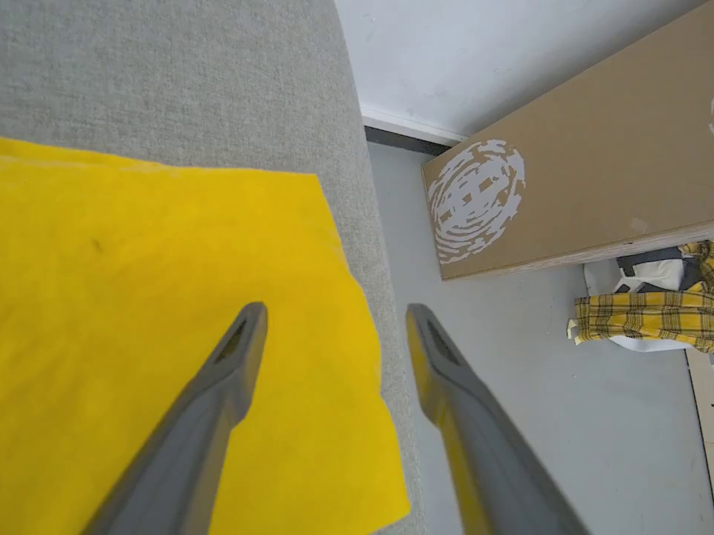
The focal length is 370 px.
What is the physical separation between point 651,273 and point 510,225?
1.536ft

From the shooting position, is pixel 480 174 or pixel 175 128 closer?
pixel 175 128

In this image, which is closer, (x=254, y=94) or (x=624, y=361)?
(x=254, y=94)

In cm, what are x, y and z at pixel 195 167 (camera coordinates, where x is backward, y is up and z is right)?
(-13.4, 3.8, -6.1)

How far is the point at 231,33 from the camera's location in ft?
0.530

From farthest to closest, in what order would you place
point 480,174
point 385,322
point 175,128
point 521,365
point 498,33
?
1. point 521,365
2. point 480,174
3. point 498,33
4. point 385,322
5. point 175,128

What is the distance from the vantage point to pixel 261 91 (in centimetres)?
16.4

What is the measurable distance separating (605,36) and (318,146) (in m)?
0.562

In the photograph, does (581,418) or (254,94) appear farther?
(581,418)

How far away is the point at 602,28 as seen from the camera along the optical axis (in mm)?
499

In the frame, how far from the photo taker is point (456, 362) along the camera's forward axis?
8.5cm

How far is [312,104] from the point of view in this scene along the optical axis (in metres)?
0.185

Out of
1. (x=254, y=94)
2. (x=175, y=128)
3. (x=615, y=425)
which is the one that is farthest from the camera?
(x=615, y=425)

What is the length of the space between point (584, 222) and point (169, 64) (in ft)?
1.744

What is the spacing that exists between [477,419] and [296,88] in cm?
17.1

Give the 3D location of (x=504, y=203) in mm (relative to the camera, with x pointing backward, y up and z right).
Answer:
(-601, 103, 237)

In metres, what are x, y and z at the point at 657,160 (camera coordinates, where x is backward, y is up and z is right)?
(-0.444, 0.128, 0.358)

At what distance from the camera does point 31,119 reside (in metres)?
0.104

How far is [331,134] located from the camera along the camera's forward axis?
19.0 cm

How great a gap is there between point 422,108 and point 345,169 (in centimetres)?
50.2

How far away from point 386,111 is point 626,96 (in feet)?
1.095

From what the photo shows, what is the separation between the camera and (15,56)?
10.4 centimetres

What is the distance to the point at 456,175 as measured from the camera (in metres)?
0.673
